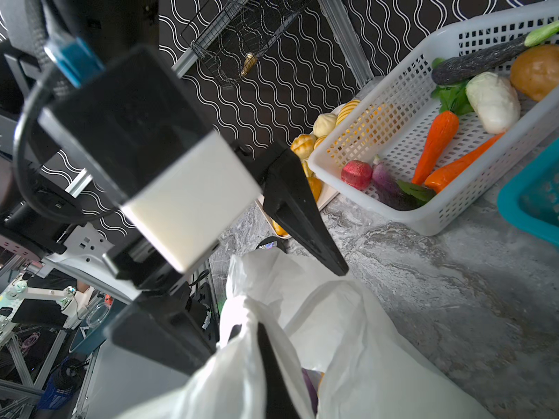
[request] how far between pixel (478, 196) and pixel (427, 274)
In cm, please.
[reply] ~12.1 centimeters
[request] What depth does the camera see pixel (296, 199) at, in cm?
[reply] ~14.1 centimeters
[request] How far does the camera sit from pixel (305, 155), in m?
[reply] ~0.668 meters
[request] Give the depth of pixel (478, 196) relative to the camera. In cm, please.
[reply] ~35.6 centimeters
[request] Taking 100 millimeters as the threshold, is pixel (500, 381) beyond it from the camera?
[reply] yes
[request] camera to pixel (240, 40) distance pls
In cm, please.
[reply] ~60.3 centimeters
